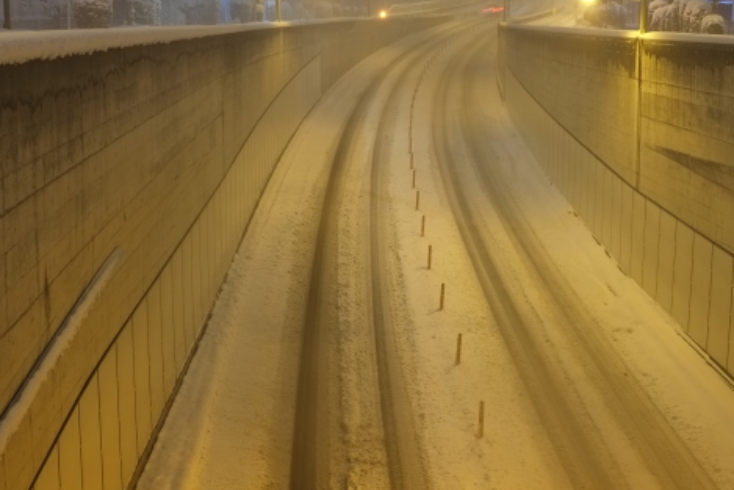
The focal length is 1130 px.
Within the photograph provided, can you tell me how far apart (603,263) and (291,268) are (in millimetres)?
9300

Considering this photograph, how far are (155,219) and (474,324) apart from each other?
10.0m

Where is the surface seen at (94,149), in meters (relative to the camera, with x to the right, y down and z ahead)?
(-3.84, -1.36, 16.39)

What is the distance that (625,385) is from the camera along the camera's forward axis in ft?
77.8

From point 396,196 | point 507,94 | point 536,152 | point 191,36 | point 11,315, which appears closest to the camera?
point 11,315

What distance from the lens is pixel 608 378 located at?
2421cm

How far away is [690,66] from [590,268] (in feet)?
26.9

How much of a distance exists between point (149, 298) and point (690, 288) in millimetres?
12743

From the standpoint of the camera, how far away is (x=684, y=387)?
23202mm

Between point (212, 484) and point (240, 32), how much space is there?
1997 centimetres

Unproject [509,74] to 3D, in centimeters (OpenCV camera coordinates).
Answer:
(897, -1073, 7073)

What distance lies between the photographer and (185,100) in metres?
25.3

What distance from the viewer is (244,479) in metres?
19.4

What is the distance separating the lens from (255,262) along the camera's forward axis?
33.9m

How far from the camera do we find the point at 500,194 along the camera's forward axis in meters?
44.7

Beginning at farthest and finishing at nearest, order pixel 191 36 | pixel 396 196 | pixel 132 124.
1. pixel 396 196
2. pixel 191 36
3. pixel 132 124

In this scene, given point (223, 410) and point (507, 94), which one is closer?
point (223, 410)

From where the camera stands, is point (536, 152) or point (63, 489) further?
point (536, 152)

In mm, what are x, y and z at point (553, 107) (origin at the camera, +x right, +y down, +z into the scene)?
(7986, -5903, 48071)

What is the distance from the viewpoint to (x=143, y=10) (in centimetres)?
7131

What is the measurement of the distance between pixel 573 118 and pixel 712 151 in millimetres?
17814

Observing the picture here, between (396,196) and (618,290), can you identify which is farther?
(396,196)

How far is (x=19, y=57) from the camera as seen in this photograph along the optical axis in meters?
12.3
